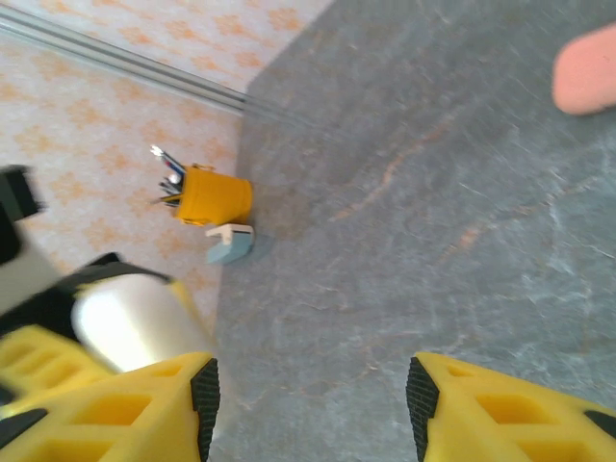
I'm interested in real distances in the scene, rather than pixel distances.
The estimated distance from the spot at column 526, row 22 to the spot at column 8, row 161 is 757 mm.
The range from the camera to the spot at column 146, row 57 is 721 mm.
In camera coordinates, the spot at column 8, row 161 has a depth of 627 mm.
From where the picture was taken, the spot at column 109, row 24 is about 636 mm away.
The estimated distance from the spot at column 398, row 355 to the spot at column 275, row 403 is 231 mm.
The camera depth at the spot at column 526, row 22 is 266 mm.
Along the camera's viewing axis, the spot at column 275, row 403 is 478 mm out.
